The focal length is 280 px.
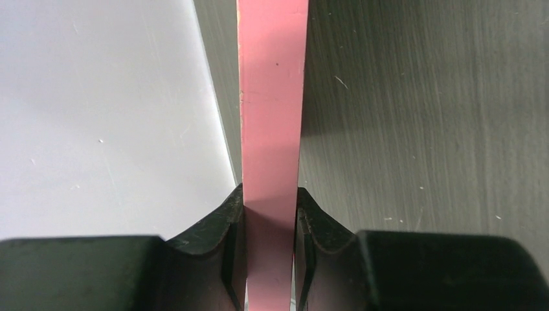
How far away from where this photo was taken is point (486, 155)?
0.854 feet

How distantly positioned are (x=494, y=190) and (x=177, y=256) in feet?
1.03

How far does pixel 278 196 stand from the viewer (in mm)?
105

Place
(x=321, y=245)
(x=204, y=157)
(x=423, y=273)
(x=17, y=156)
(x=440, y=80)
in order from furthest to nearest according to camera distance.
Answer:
1. (x=204, y=157)
2. (x=17, y=156)
3. (x=440, y=80)
4. (x=321, y=245)
5. (x=423, y=273)

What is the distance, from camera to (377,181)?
358 mm

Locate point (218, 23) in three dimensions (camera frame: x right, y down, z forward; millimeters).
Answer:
(-104, -249, 518)

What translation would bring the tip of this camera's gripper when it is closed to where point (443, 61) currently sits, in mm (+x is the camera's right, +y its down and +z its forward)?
(164, -109, 115)

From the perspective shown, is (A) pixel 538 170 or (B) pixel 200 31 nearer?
(A) pixel 538 170

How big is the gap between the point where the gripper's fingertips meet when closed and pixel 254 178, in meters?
0.05

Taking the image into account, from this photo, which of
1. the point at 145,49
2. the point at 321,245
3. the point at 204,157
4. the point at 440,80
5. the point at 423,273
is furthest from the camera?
the point at 204,157

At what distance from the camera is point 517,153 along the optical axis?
0.795 ft

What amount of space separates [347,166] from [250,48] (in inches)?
12.79

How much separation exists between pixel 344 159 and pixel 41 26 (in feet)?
1.70

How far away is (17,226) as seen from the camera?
43.5 cm

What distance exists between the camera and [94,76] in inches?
19.37

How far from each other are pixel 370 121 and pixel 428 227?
14.0 cm

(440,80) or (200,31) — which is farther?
(200,31)

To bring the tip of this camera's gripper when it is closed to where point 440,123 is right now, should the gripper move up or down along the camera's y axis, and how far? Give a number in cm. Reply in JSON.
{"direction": "up", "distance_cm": 5.2}

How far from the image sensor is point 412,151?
1.023 feet

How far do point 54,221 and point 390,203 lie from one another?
0.53 metres

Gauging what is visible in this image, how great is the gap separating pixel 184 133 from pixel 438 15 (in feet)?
1.61

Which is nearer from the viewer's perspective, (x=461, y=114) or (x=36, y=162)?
(x=461, y=114)

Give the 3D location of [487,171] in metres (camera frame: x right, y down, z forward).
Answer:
(0.203, 0.013, 0.263)

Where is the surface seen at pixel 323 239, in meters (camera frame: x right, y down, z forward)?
(0.014, 0.023, 0.077)

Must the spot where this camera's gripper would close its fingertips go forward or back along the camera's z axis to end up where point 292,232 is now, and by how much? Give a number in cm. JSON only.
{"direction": "back", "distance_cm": 3.8}

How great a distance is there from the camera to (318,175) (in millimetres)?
434

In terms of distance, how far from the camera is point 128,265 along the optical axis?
32mm
